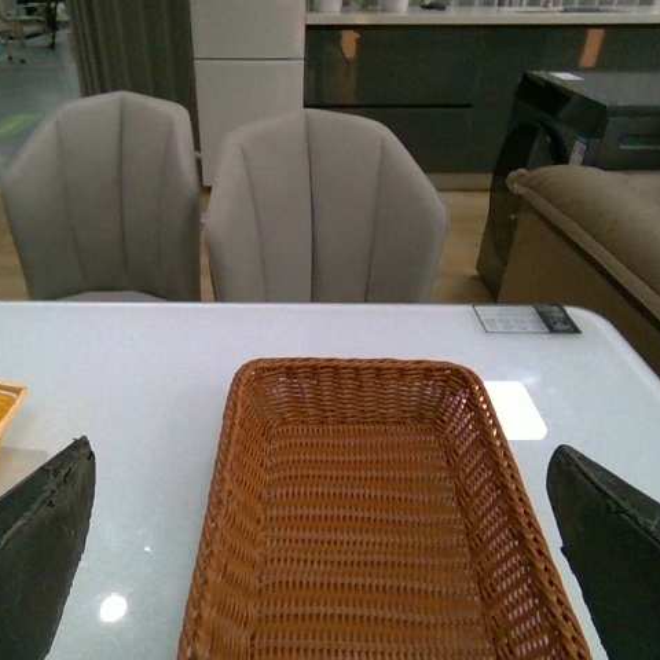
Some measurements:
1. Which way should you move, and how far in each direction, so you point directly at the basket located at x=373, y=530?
Right: 7.5 cm and down: 31.4 cm.
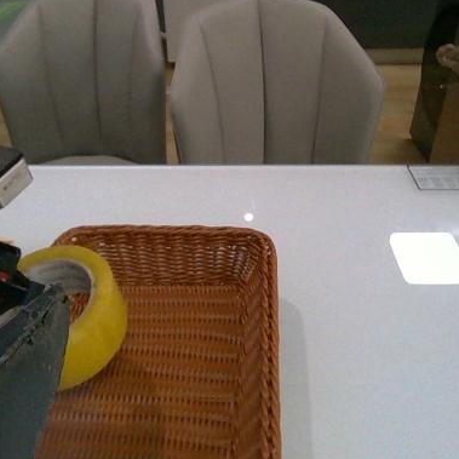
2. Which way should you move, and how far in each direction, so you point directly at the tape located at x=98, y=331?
Left: 11.9 cm and down: 23.3 cm.
